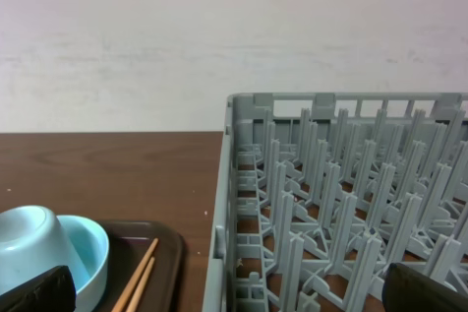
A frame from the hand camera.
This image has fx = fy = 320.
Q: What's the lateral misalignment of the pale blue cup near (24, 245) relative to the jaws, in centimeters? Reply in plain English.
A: For the fingers to line up with the pale blue cup near (24, 245), the hand should shift 14.8 centimeters left.
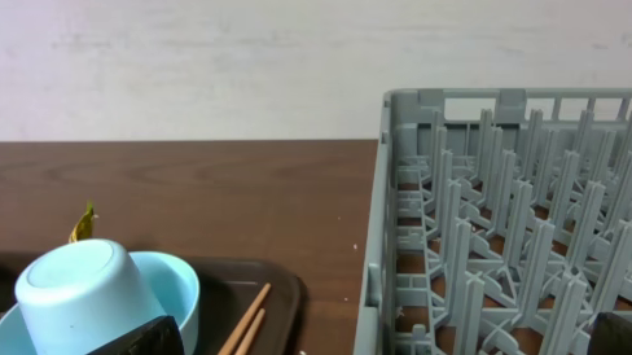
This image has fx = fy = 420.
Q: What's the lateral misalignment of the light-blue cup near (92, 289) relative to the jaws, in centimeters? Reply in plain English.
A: For the fingers to line up with the light-blue cup near (92, 289), the hand should shift 15.8 centimeters left.
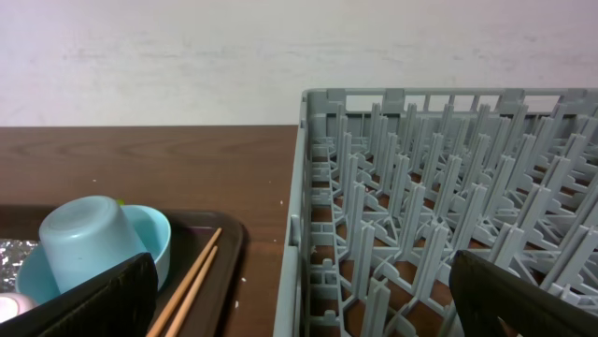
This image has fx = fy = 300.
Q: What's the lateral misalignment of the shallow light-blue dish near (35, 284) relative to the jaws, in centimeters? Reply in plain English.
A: For the fingers to line up with the shallow light-blue dish near (35, 284), the hand should shift 21.7 centimeters left.
